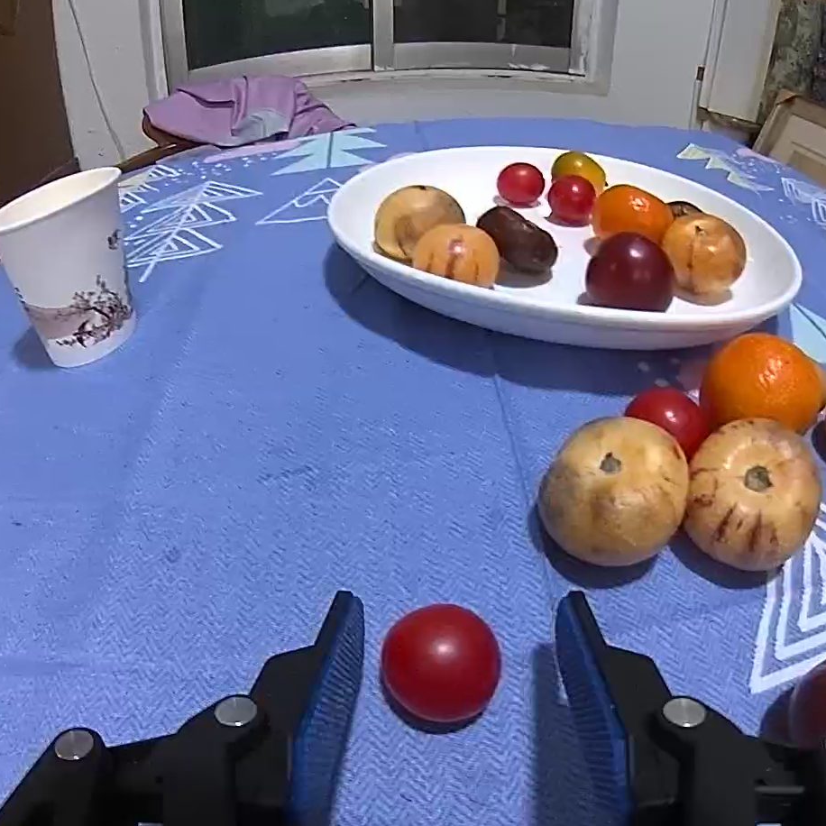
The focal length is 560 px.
Suppose a laser rangefinder on the camera measures both. Which reflection returns sooner, the paper cup or the red tomato @ <441, 664>?

the red tomato

Is a rightward move in the image the correct choice for getting from the paper cup to the red tomato @ <441, 664>?

yes

Pushing the paper cup away from the red tomato @ <441, 664>: right or left, camera view?

left

Imagine walking toward the camera from a point far beyond both objects along its line of sight. Which would you reach second, the red tomato @ <441, 664> or the paper cup?

the red tomato

